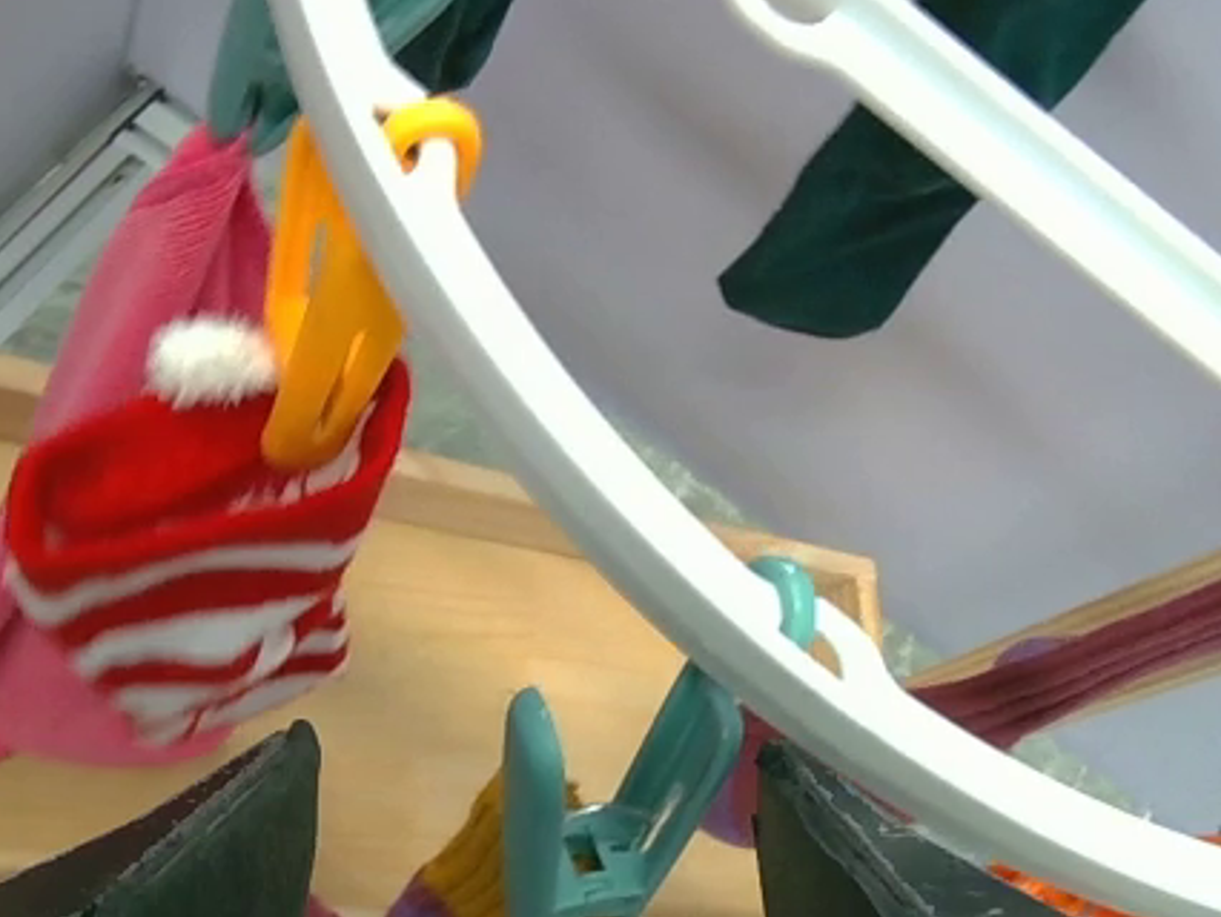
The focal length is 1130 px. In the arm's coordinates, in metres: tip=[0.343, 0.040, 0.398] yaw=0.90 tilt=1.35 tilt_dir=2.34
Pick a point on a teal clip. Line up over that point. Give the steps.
Teal clip: pixel (600, 861)
Going straight down, the gripper lands at: (536, 759)
Offset right in the image ≈ 0.016 m
Offset up in the image ≈ -0.010 m
Image right, in the arm's axes = (cos(yaw), sin(yaw)) = (cos(0.90), sin(0.90)) = (0.622, 0.783)
Image up, in the arm's axes = (-sin(yaw), cos(yaw)) = (-0.783, 0.622)
Move = offset right * image right + offset up * image up = 0.016 * (0.622, 0.783) + (-0.010) * (-0.783, 0.622) = (0.018, 0.006) m
Target = tip + move = (0.343, 0.040) + (0.018, 0.006) = (0.361, 0.046) m
Distance to move = sqrt(0.018^2 + 0.006^2) = 0.019 m
Lined up before the move (within 0.02 m)? 0.019 < 0.02, so yes
